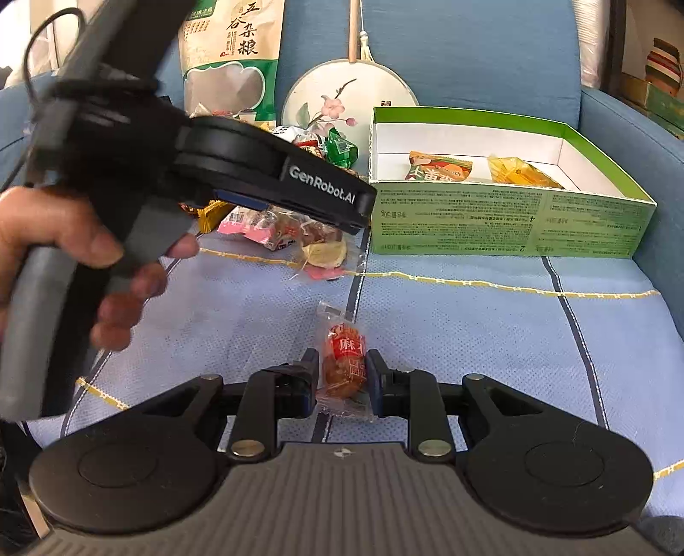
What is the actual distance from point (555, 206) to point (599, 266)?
8.6cm

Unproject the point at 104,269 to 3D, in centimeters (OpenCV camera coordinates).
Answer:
(-9.2, -0.4, 9.6)

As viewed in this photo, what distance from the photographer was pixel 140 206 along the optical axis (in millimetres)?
100

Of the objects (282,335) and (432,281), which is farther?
(432,281)

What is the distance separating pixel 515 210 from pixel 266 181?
0.194 meters

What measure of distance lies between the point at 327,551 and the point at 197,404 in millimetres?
52

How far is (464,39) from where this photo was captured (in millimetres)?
317

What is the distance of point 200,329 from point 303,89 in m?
0.356

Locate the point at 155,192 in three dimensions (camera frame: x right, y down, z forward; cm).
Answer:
(-7.2, -3.3, 10.2)

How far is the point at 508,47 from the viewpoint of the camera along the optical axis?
0.306 meters

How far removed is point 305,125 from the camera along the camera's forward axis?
1.380ft

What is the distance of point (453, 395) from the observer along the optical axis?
8.8 cm

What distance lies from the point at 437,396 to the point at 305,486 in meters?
0.045

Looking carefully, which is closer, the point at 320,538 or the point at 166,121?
the point at 320,538

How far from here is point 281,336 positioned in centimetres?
19.7

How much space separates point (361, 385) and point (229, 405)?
0.202 ft

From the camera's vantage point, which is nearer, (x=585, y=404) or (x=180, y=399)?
(x=180, y=399)

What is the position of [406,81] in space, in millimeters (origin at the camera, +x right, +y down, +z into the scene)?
(82, -267, 364)

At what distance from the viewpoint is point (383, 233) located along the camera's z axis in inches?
9.63

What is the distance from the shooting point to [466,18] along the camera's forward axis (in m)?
0.300

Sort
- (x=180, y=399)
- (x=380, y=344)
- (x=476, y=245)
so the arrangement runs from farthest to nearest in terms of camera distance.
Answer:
1. (x=476, y=245)
2. (x=380, y=344)
3. (x=180, y=399)

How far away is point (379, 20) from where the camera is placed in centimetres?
32.7

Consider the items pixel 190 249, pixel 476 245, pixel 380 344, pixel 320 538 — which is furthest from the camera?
pixel 476 245
